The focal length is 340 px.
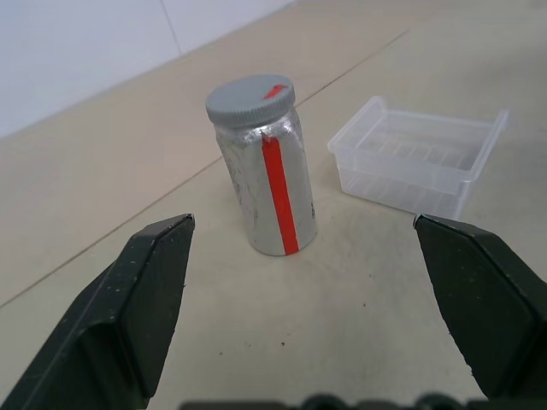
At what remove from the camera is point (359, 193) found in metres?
0.270

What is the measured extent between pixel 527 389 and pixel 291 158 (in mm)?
159

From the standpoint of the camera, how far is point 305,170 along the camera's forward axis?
219 millimetres

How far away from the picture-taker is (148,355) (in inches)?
2.70

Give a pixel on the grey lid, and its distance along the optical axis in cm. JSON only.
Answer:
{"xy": [249, 99], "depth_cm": 18.8}

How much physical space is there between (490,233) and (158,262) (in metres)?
0.076

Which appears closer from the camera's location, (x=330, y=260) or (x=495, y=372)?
(x=495, y=372)

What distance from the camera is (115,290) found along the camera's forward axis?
0.205 feet

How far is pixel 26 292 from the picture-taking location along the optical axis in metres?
0.270

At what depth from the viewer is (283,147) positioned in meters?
0.197

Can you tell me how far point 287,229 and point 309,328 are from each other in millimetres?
65

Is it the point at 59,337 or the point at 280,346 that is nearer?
the point at 59,337

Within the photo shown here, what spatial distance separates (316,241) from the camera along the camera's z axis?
250 millimetres

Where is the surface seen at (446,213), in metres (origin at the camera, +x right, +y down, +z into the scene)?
(0.120, 0.005, 0.233)

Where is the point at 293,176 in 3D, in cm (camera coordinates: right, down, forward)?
(1.2, -1.9, 21.1)

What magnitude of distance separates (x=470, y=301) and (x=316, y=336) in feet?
0.431

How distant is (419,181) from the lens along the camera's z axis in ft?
0.752

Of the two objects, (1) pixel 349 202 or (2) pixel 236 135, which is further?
(1) pixel 349 202
